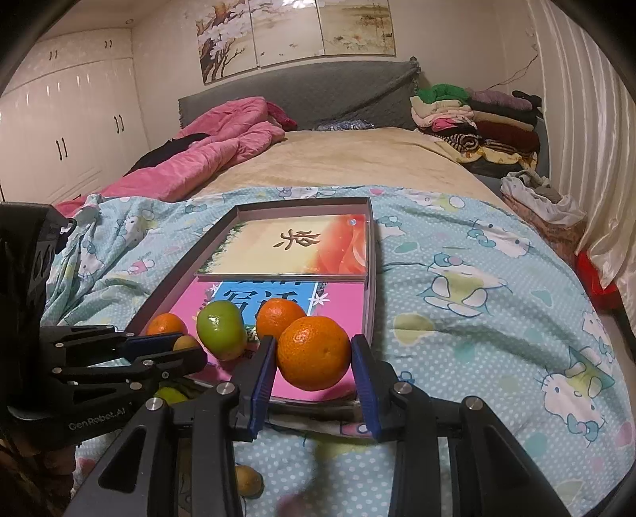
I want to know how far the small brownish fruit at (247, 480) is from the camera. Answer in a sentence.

The distance between the lens and the small brownish fruit at (247, 480) is 109 millimeters.

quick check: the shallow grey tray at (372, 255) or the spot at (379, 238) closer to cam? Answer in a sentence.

Of the shallow grey tray at (372, 255) and the spot at (379, 238), the lower depth value goes to the shallow grey tray at (372, 255).

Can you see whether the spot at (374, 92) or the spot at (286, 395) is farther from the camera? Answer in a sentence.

Between the spot at (374, 92) and the spot at (286, 395), the one lying at greater depth is the spot at (374, 92).

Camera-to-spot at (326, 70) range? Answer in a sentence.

Looking through the camera, the spot at (326, 70) is about 1408 millimeters away.

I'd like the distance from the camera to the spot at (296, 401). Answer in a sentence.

The depth of the spot at (296, 401) is 127 millimeters.

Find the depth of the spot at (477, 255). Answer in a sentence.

The depth of the spot at (477, 255) is 254 millimeters.

